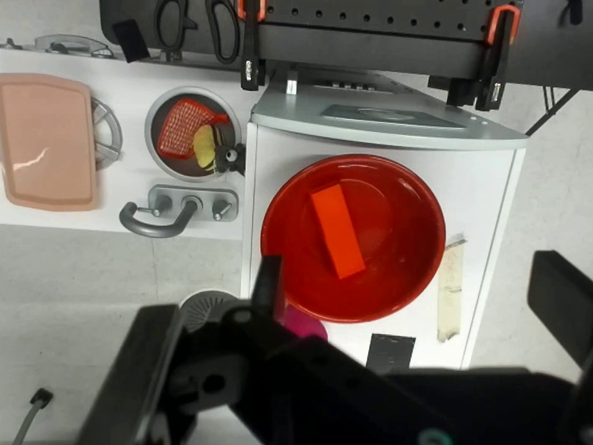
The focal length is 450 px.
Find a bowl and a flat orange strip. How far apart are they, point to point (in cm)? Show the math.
Bowl: pixel (398, 248), depth ≈ 42.9 cm
Flat orange strip: pixel (338, 232), depth ≈ 41.9 cm
Offset across the image ≈ 6.0 cm
Depth offset = 42.9 − 41.9 = 1.0 cm
Total distance = √(offset across the image² + depth offset²) = √(6.0² + 1.0²) = 6.1 cm
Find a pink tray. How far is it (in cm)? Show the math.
Pixel: (46, 142)
Edges: (39, 74), (53, 210)
Apparent size = √((53 − 39)² + (210 − 74)²) = 137 px
Real size ≈ 22.3 cm
Depth = focal length × real size / apparent size = 450 × 22.3 / 137 = 73.2 cm
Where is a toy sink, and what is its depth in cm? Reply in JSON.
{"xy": [164, 160], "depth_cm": 78.5}
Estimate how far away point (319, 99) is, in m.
0.51
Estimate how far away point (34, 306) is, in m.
1.39
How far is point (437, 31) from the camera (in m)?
0.49
